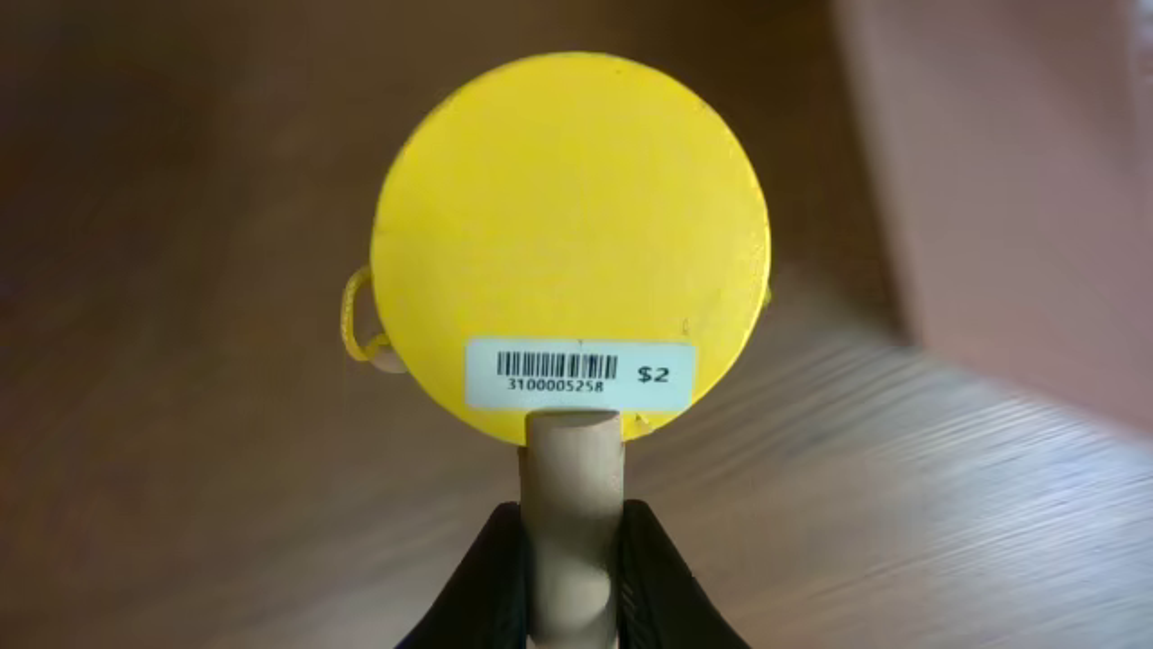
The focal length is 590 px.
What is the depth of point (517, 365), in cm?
7.4
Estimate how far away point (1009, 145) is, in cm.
21.1
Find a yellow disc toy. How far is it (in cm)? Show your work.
Location: (570, 264)
Edges: (372, 253), (768, 240)
Span in the image = sqrt((768 - 372)**2 + (253 - 240)**2) = 396 px
True span ~ 4.8 cm
Distance from the camera = focal length * true span / span in the image = 590 * 4.8 / 396 = 7.2 cm
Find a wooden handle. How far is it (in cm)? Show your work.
Location: (573, 451)
Edges: (528, 530), (615, 530)
Span in the image = 615 - 528 = 87 px
True span ~ 1.2 cm
Distance from the camera = focal length * true span / span in the image = 590 * 1.2 / 87 = 8.1 cm
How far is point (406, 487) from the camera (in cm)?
23.3
